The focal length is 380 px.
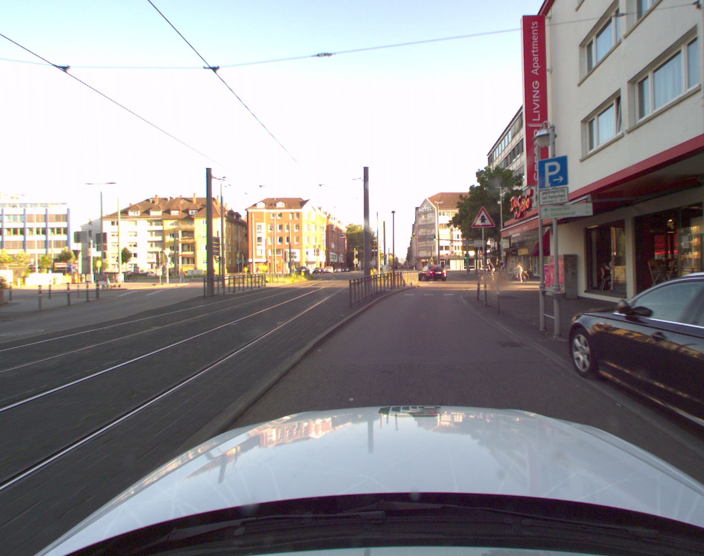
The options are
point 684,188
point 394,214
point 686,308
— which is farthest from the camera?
point 394,214

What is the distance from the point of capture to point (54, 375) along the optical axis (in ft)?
19.4

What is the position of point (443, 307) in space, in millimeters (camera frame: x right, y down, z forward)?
(3367, 1047, 13376)

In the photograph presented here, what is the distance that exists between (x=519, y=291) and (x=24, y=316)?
67.7 feet

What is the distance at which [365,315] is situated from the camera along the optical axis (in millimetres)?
11744

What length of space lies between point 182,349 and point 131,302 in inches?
551

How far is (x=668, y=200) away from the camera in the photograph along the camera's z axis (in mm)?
8401

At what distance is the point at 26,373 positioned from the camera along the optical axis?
6.10 m

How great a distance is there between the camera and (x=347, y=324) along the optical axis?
10.1 meters

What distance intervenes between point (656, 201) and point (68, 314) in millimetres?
19148

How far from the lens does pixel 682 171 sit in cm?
713

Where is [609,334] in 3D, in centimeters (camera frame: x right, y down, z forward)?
(293, 64, 397)

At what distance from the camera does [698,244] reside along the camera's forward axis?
7663mm

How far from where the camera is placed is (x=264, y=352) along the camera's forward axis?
6.74 meters

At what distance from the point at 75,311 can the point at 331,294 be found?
33.1ft

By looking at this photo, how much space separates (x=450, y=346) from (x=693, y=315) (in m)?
4.35

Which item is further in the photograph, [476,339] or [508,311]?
[508,311]

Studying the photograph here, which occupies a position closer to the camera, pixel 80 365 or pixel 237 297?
pixel 80 365

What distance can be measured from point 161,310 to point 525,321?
11992 mm

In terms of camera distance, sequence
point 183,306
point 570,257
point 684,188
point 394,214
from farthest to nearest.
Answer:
point 394,214 → point 183,306 → point 570,257 → point 684,188

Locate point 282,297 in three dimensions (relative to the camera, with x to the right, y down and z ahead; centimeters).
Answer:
(-303, 87, 1819)

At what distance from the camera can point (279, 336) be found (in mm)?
8284
